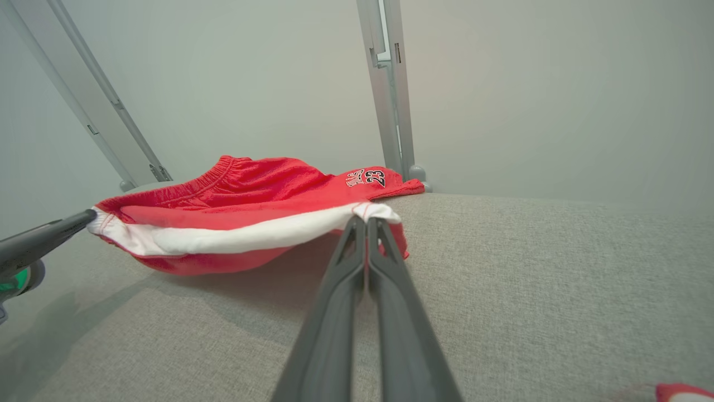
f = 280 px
(1) Checking: how far is pixel [438, 101] from my camera right now, in millimeters?
Solution: 544 millimetres
(2) Under 100 millimetres from the camera, pixel [127, 225]?
Solution: no
(3) I'd like the distance from the camera to pixel [632, 256]. Use millimeters.
Solution: 212 millimetres
